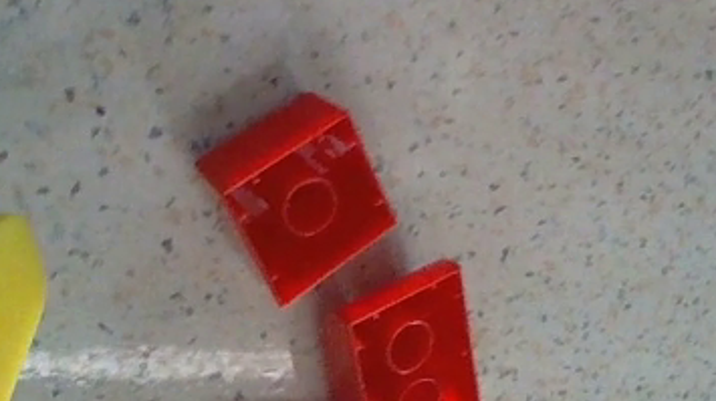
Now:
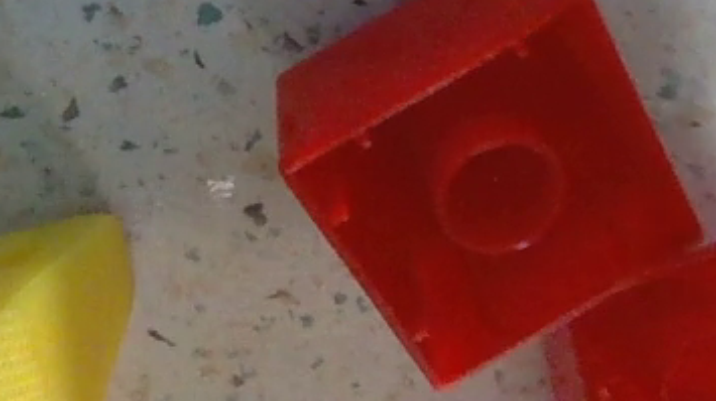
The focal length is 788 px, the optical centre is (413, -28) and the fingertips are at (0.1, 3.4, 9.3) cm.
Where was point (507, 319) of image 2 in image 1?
[312, 269]
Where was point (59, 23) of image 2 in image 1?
[77, 139]
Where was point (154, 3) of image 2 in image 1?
[128, 127]
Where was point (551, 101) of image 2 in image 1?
[331, 161]
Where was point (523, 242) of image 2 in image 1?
[319, 229]
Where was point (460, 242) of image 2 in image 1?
[293, 230]
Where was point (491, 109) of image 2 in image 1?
[305, 165]
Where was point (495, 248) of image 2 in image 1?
[308, 233]
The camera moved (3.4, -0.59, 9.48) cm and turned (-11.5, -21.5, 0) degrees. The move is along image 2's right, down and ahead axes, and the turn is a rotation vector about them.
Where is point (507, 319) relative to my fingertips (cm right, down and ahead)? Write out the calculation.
Match in image 1: (312, 269)
Lens distortion: small
Corrected for the turn = (312, 269) rotated by (11.5, 21.5, 0) degrees = (611, 102)
Shift in y = 102 − 319 = -217 px
Pixels from centre = 102 − (-28) = 130 px
Depth = (focal length × move down − pixels from centre × move ahead) / shift = (788 × (-0.59) − 130 × 9.48) / (-217) = (-464.92 − 1232.4) / (-217) = -1697.32 / (-217) = 7.8 cm
Right of the camera = (x − centre x) × depth / focal length = (507 − 413) × 7.8 / 788 = 0.9 cm
Down from the camera = (y − centre y) × depth / focal length = (319 − (-28)) × 7.8 / 788 = 3.4 cm
From the fingertips = (right, down, depth) − fingertips = (0.9, 3.4, 7.8) − (0.1, 3.4, 9.3) = (0.8, 0.0, -1.5) cm
Would the fingertips close on that exact spot? yes
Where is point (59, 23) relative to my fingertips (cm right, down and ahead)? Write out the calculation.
Match in image 1: (77, 139)
Lens distortion: small
Corrected for the turn = (77, 139) rotated by (11.5, 21.5, 0) degrees = (395, -30)
Shift in x = 395 − 59 = 336 px
Pixels from centre = 395 − 413 = -18 px
Depth = (focal length × move right − pixels from centre × move ahead) / shift = (788 × 3.4 − (-18) × 9.48) / 336 = (2679.2 − (-170.64)) / 336 = 2849.84 / 336 = 8.5 cm
Right of the camera = (x − centre x) × depth / focal length = (59 − 413) × 8.5 / 788 = -3.8 cm
Down from the camera = (y − centre y) × depth / focal length = (23 − (-28)) × 8.5 / 788 = 0.6 cm
From the fingertips = (right, down, depth) − fingertips = (-3.8, 0.6, 8.5) − (0.1, 3.4, 9.3) = (-3.9, -2.8, -0.8) cm
Would the fingertips close on that exact spot? no
